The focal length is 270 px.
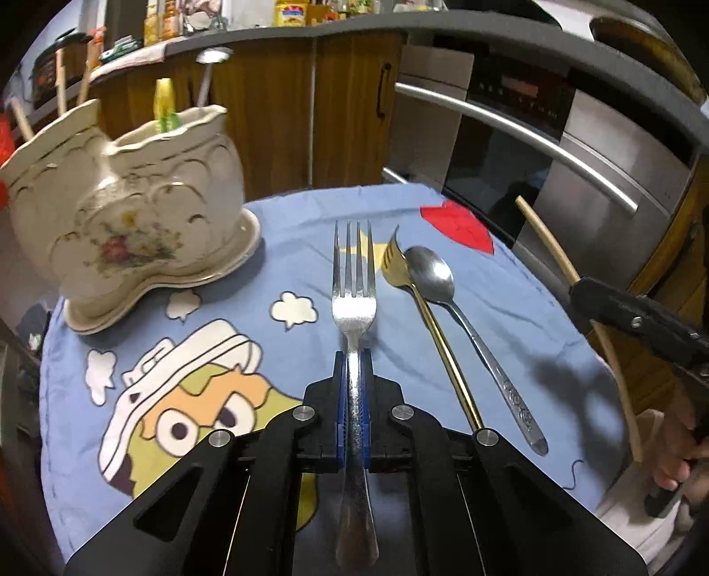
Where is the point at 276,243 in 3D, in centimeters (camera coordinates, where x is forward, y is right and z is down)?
(21.4, -6.4, -4.0)

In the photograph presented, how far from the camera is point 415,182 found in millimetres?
583

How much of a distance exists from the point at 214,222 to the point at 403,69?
22.75 inches

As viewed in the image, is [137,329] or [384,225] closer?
[137,329]

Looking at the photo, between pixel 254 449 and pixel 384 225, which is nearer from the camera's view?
pixel 254 449

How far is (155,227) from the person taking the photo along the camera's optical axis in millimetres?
120

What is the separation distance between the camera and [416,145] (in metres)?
0.529

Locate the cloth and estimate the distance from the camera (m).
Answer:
(510, 301), 0.197 m

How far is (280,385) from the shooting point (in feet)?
0.469

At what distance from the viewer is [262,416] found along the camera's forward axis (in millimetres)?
130

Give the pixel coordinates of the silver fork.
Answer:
(354, 314)

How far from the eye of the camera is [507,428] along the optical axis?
0.430 feet

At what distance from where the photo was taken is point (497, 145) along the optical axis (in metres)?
0.367

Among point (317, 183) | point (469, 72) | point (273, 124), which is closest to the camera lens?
point (469, 72)

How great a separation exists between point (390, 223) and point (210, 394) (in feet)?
0.671

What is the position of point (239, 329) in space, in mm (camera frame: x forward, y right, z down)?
(164, -74, 24)

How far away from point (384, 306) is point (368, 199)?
0.137 m

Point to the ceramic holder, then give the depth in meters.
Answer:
(133, 208), 0.108 meters

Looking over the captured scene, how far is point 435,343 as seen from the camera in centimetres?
16.7

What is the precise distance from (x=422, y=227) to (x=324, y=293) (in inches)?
4.79
